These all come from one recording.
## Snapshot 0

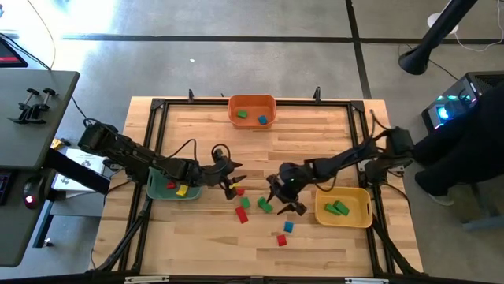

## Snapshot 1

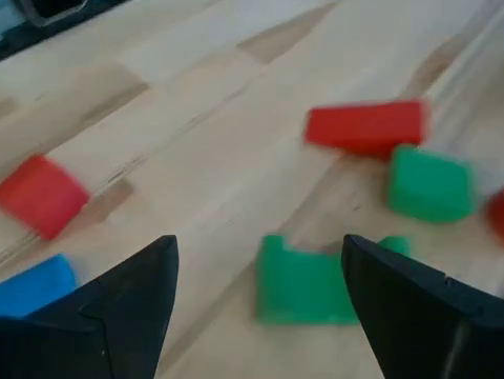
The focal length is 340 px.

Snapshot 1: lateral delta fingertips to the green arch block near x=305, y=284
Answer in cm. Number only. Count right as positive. +2
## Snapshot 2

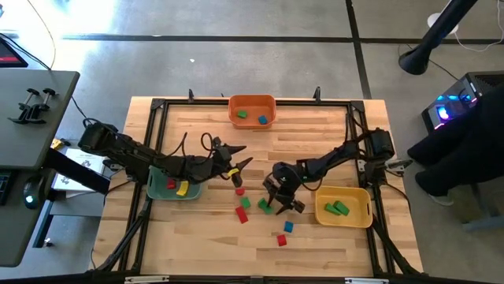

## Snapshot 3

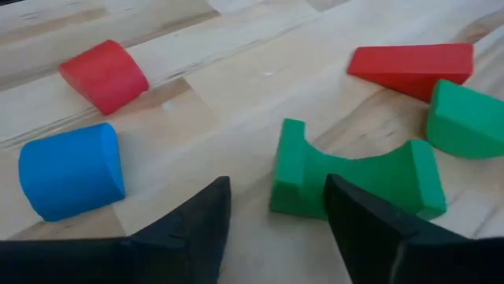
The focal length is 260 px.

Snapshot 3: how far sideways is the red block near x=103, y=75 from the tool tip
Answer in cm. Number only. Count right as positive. -9
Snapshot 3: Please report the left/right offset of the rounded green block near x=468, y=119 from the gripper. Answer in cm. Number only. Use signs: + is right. +9
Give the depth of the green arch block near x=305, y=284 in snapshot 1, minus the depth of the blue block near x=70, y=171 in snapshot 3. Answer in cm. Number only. 4
